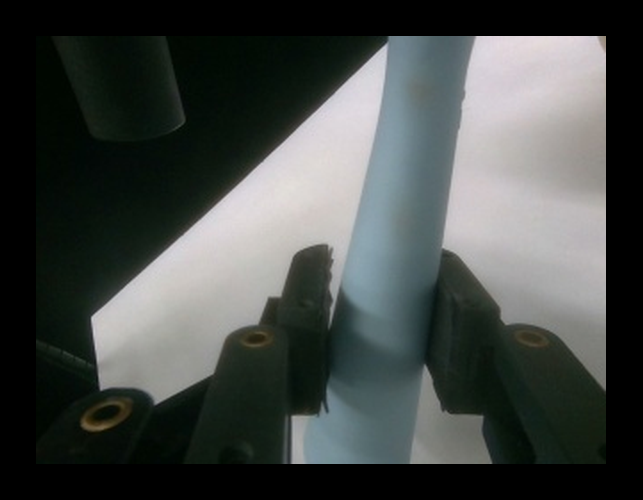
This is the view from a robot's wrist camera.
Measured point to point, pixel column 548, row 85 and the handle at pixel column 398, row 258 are 23 centimeters apart.
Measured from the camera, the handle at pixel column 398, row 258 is 8 centimeters away.
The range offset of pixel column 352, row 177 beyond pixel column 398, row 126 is 22 centimeters.
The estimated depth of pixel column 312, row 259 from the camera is 10 centimeters.
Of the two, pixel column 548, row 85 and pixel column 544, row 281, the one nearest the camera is pixel column 544, row 281.
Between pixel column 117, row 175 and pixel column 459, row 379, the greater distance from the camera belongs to pixel column 117, row 175.
